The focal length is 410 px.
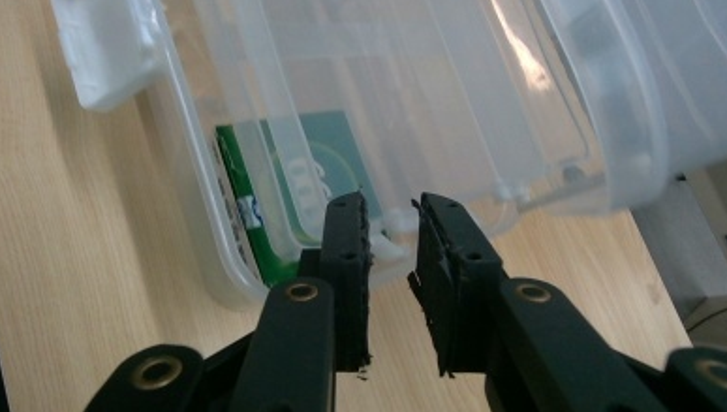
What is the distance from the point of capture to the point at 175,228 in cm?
24.6

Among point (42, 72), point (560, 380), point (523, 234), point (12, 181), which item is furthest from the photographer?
point (523, 234)

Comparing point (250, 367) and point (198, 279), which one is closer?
point (250, 367)

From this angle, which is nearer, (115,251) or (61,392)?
(61,392)

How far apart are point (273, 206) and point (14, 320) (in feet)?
0.464

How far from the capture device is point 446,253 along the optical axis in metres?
0.084

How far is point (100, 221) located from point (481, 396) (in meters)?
0.294

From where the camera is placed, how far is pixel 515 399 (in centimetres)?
6.3

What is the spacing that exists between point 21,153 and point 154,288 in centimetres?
10.3

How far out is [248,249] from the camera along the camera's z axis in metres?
0.189

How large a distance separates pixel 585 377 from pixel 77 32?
249mm

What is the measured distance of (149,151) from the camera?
9.87 inches

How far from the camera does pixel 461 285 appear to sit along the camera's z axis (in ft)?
0.250

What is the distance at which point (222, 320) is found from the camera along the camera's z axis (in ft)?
0.799

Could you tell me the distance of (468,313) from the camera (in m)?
0.077

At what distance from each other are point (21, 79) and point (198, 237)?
133mm

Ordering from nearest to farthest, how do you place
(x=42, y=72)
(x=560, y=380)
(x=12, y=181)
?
(x=560, y=380) → (x=12, y=181) → (x=42, y=72)

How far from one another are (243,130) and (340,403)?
183 mm

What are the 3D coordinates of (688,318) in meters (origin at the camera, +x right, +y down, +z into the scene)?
(1.217, 0.422, 1.543)

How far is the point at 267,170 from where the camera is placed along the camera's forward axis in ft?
0.638

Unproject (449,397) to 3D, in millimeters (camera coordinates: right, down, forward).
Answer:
(65, 143, 306)

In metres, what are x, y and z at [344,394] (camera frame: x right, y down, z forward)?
(-0.012, 0.123, 0.267)

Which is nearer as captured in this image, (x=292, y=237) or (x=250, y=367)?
(x=250, y=367)
